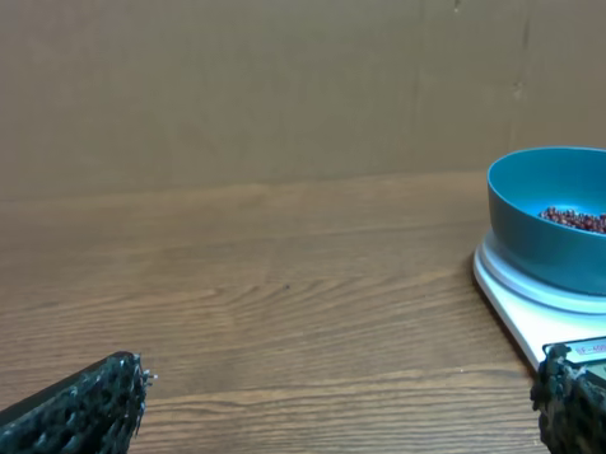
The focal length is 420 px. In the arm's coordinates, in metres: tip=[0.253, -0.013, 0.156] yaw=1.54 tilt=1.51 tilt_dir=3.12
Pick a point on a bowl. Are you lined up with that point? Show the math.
Bowl: at (588, 179)
Where the gripper would land, going straight down: below the image
Offset right in the image: about 0.235 m
Offset up in the image: about 0.307 m
Image right, in the arm's axes = (cos(yaw), sin(yaw)) = (cos(1.54), sin(1.54)) = (0.031, 1.000)
Image up, in the arm's axes = (-sin(yaw), cos(yaw)) = (-1.000, 0.031)
Move = offset right * image right + offset up * image up = 0.235 * (0.031, 1.000) + 0.307 * (-1.000, 0.031) = (-0.300, 0.245) m
Target = tip + move = (0.253, -0.013) + (-0.300, 0.245) = (-0.047, 0.232) m
Length of the move = sqrt((-0.300)^2 + 0.245^2) = 0.387 m
Lined up (within 0.02 m)? 0.387 >= 0.02, so no
